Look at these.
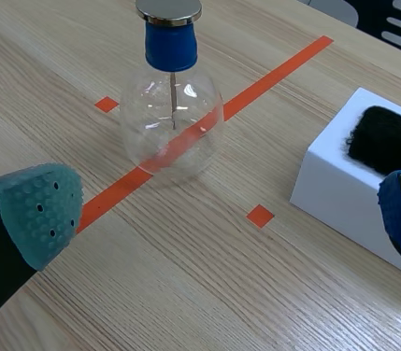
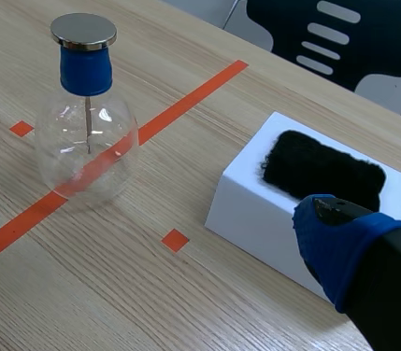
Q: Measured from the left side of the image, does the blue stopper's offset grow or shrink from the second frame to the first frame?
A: grow
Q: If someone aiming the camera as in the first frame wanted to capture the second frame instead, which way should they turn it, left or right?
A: right
